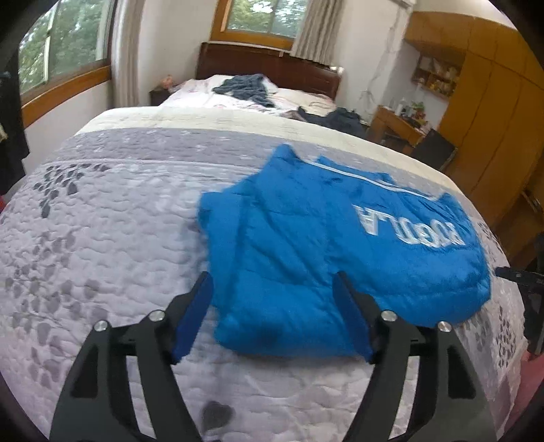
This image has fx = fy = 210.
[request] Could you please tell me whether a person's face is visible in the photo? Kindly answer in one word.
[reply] No
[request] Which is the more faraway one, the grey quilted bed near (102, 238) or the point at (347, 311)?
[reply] The grey quilted bed near (102, 238).
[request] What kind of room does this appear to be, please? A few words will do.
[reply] A bedroom
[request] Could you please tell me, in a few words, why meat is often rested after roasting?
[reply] To help it keep its juices
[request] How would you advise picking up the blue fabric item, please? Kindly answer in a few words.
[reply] Pinch a fold and lift gently
